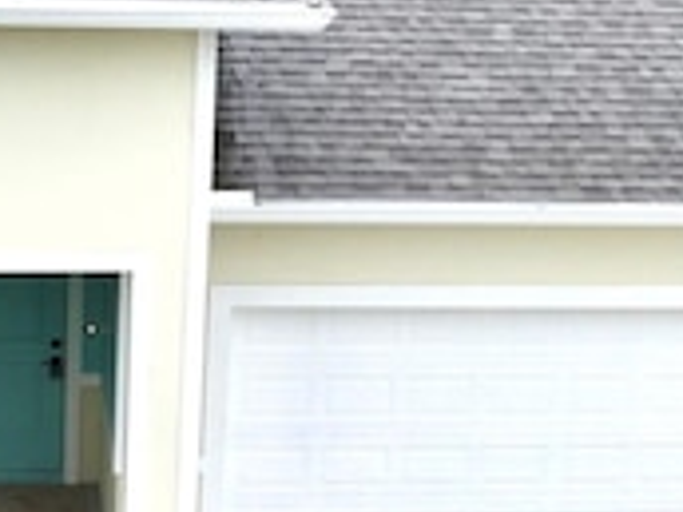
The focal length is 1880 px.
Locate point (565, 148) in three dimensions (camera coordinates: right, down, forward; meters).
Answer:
(1.31, -0.63, 11.10)

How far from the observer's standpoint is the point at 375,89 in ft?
37.8

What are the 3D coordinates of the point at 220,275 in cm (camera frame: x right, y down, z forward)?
(-69, 11, 1065)

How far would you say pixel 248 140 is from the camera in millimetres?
10643

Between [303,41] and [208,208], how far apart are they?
3.38 m

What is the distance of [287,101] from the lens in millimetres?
11145

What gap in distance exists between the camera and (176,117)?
336 inches

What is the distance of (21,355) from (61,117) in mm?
3740

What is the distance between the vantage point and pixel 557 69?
12077 millimetres

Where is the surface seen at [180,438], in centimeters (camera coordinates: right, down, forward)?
(-77, 87, 898)

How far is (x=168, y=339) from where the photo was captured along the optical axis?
28.8 feet

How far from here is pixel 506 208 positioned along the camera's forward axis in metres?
10.5

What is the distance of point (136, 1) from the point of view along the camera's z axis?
8001 millimetres

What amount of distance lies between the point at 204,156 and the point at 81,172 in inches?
22.3

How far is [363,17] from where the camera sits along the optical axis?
12470 millimetres

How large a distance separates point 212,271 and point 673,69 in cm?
355

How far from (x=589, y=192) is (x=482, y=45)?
1.96 meters
